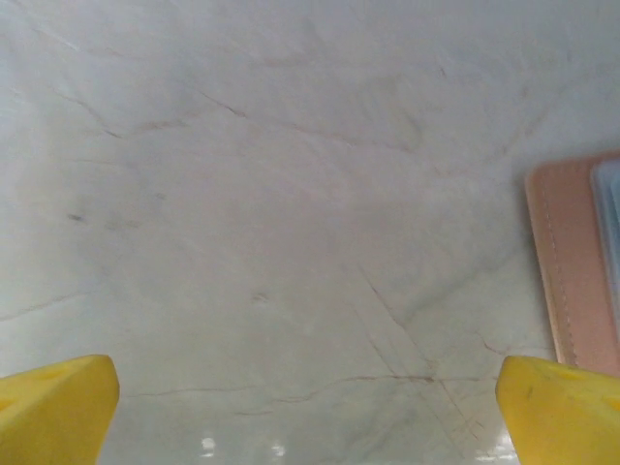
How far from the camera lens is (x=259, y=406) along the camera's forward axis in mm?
112

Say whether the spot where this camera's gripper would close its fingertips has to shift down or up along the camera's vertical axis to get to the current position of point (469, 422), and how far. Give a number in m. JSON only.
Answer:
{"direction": "down", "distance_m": 0.019}

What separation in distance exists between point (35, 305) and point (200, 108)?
0.080 meters

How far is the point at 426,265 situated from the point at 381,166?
1.27 inches

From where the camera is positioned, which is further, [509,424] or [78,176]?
[78,176]

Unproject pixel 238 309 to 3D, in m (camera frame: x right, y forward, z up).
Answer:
(-0.020, 0.114, -0.023)

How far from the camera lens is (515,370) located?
3.41 inches

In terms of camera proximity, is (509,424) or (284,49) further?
(284,49)

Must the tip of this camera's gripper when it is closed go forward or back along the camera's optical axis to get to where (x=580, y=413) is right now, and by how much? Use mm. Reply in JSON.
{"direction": "back", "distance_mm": 26}

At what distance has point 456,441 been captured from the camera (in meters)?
0.109

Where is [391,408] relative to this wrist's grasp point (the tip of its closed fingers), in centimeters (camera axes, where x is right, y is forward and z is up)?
(2.5, 1.7, -1.6)

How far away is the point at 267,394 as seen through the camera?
0.368 ft

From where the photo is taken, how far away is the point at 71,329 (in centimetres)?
11.6

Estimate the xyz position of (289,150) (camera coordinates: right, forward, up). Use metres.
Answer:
(-0.005, 0.115, 0.025)

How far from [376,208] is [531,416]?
6.3 cm

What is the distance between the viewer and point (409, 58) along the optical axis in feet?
0.376

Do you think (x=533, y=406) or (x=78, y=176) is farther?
(x=78, y=176)

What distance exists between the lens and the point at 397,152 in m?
0.113

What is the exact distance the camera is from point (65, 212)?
118 mm

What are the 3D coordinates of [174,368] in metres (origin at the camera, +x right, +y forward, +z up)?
(-0.039, 0.114, -0.041)

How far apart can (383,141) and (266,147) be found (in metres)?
0.035

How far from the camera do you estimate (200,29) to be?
11.9cm

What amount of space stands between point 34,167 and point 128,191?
3.2 centimetres

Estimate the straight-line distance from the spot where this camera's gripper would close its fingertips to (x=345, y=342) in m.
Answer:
0.022

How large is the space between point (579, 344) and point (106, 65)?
166mm
